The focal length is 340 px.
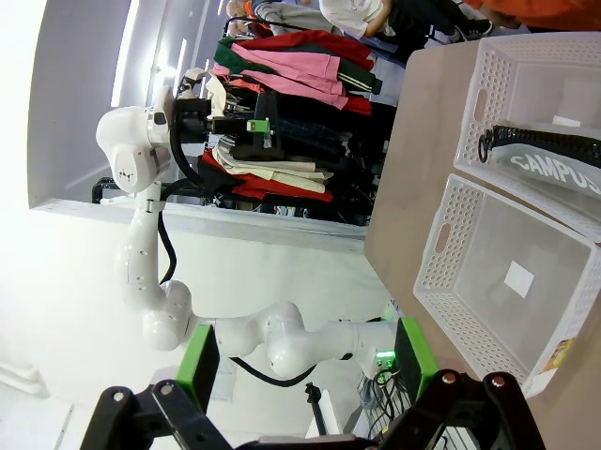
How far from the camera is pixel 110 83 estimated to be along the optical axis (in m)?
2.527

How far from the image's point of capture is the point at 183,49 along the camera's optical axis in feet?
13.354

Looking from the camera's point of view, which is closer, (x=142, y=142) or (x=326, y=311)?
(x=142, y=142)

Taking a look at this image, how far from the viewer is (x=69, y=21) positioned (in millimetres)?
1639

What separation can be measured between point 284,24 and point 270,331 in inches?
81.26

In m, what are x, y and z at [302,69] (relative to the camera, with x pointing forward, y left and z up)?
(1.572, -0.006, 0.807)

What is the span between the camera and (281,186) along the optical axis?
6.717ft

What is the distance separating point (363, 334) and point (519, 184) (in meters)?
0.638

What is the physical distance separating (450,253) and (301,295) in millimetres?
1560

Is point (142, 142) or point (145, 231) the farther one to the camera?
point (145, 231)

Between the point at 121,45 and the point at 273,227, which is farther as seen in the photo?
the point at 121,45

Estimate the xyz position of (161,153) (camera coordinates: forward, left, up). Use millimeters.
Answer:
(631, 279, 156)

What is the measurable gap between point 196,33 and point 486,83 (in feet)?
16.834

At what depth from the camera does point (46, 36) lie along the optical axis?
1.465m

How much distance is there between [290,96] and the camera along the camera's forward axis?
1657 millimetres

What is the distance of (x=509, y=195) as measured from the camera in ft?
1.470

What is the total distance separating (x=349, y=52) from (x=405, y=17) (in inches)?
16.93

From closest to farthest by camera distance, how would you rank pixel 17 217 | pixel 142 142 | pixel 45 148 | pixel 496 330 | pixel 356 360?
pixel 496 330
pixel 142 142
pixel 356 360
pixel 17 217
pixel 45 148

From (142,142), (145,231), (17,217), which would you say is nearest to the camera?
(142,142)

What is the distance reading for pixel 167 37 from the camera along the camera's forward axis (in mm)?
3470

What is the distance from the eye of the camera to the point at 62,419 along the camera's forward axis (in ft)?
6.581

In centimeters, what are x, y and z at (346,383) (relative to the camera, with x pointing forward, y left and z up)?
(218.9, -30.8, -105.9)

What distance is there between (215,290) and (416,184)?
4.871 ft
